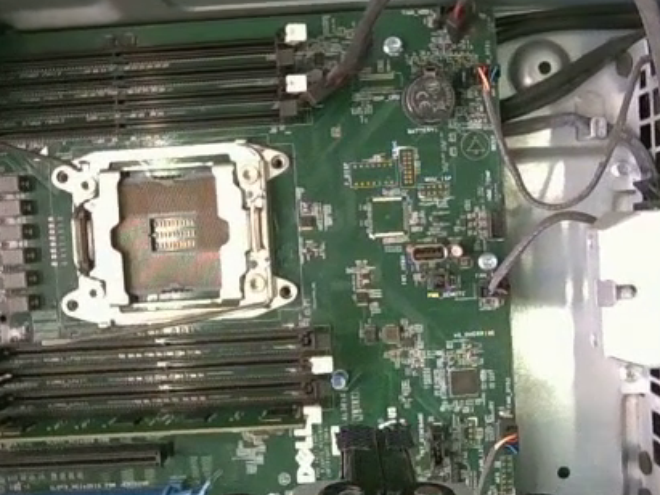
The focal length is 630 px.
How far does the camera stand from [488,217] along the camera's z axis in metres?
0.272

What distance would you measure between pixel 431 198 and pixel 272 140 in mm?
73

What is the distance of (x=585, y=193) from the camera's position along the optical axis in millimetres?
251

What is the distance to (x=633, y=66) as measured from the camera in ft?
0.918

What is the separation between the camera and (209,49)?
0.892ft

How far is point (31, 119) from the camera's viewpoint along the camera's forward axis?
0.279 metres

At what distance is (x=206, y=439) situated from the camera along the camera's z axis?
0.280 meters

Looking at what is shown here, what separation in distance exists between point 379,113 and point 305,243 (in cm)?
6.5

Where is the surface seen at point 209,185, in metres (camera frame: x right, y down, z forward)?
(-0.052, -0.027, 0.275)

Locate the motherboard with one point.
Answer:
(399, 132)

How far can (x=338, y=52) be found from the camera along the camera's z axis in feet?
0.898

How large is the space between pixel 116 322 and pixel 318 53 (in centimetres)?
14.6

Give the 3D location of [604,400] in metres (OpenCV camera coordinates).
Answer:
(0.128, 0.071, 0.289)

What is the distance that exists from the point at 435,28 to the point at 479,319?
0.419ft

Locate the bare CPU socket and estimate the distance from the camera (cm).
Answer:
(174,232), 27.6 cm

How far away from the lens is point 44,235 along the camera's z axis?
28.0cm
